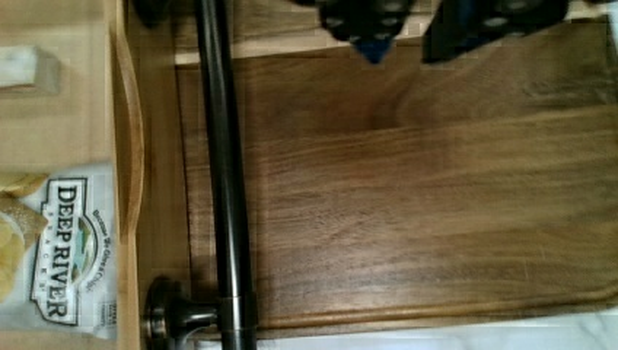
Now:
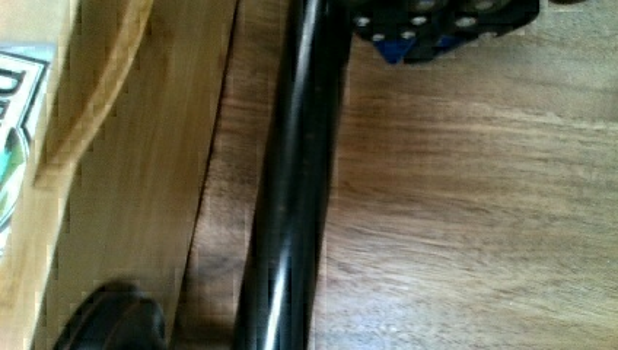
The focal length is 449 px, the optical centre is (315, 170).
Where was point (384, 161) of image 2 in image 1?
[260, 182]
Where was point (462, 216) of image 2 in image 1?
[307, 201]
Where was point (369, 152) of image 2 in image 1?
[251, 179]
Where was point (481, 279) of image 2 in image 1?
[322, 231]
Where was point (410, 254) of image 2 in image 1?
[284, 228]
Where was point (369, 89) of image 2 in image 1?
[243, 144]
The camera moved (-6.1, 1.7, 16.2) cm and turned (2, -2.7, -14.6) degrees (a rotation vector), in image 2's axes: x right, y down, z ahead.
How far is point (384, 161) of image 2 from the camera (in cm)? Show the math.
In image 1: (260, 182)
Lens distortion: small
Without the rotation = (260, 182) rotated by (-2, 2.7, 14.6) degrees = (278, 186)
Shift in x = 278 − 384 = -106 px
Pixels from centre = 278 − 315 = -37 px
Depth = (focal length × move right − pixels from centre × move ahead) / shift = (449 × (-6.1) − (-37) × 16.2) / (-106) = (-2738.9 − (-599.4)) / (-106) = -2139.5 / (-106) = 20.2 cm
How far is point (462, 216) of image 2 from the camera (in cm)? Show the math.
In image 1: (307, 201)
Lens distortion: small
Without the rotation = (307, 201) rotated by (-2, 2.7, 14.6) degrees = (318, 216)
Shift in x = 318 − 462 = -144 px
Pixels from centre = 318 − 315 = 3 px
Depth = (focal length × move right − pixels from centre × move ahead) / shift = (449 × (-6.1) − 3 × 16.2) / (-144) = (-2738.9 − 48.6) / (-144) = -2787.5 / (-144) = 19.4 cm
